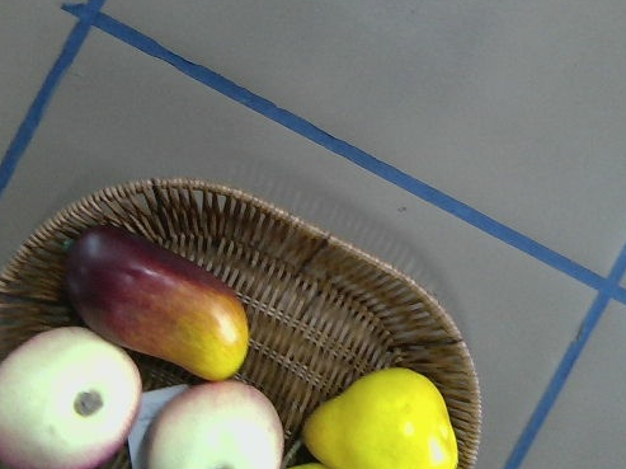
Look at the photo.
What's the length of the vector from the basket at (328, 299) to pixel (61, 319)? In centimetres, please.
Approx. 16.4cm.
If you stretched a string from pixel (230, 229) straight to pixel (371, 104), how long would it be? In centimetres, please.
Approx. 12.6cm.
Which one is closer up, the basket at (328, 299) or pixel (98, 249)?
Pixel (98, 249).
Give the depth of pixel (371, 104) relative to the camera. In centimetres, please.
Approx. 39.1cm.
